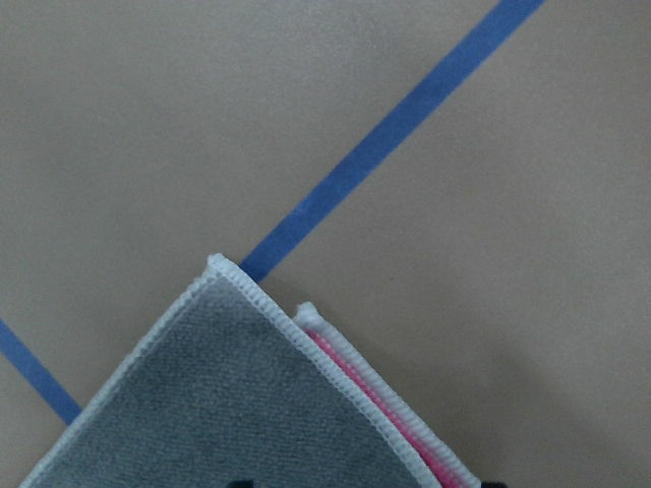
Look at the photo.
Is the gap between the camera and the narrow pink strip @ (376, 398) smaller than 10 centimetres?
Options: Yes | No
No
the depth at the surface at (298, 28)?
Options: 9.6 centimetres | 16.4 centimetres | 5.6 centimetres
16.4 centimetres
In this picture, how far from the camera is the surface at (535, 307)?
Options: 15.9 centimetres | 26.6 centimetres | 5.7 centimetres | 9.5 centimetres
15.9 centimetres
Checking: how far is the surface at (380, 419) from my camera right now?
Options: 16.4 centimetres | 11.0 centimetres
16.4 centimetres
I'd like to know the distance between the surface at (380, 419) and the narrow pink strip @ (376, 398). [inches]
0.3 inches
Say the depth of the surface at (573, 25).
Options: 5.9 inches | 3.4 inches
5.9 inches
